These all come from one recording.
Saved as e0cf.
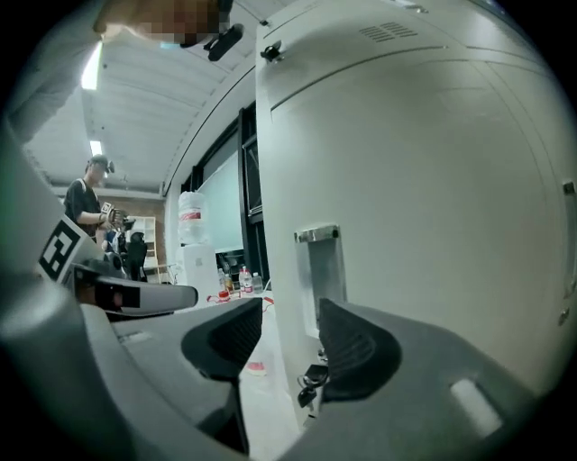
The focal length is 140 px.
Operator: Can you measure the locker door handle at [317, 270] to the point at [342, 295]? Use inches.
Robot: About 1.2 inches.
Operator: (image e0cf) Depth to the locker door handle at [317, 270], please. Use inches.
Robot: 4.7 inches.
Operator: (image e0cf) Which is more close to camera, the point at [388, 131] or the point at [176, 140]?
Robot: The point at [388, 131] is the nearer one.
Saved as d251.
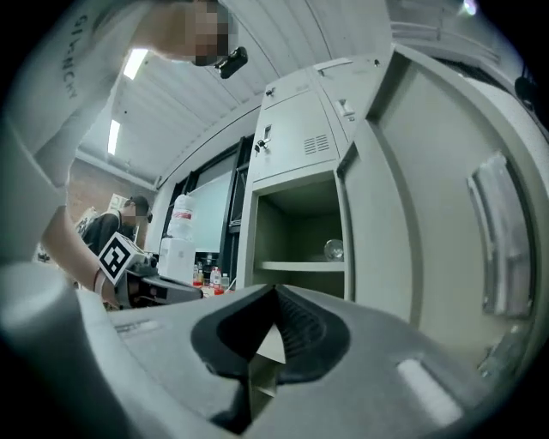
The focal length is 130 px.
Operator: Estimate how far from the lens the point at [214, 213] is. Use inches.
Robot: 72.7 inches from the camera.
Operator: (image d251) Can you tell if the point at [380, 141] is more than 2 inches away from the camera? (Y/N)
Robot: Y
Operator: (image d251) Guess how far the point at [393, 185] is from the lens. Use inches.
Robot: About 4.5 inches from the camera.
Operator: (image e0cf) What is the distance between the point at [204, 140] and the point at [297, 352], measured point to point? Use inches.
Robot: Around 110.7 inches.
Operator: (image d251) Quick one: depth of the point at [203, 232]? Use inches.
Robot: Roughly 74.0 inches.
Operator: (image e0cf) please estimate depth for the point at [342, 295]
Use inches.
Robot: Looks like 4.2 inches.
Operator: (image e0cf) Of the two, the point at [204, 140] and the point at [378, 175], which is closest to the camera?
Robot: Should be the point at [378, 175].
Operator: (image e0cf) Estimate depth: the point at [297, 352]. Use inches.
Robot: Somewhere near 5.2 inches.
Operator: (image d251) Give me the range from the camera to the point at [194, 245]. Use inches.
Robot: Looks like 47.5 inches.
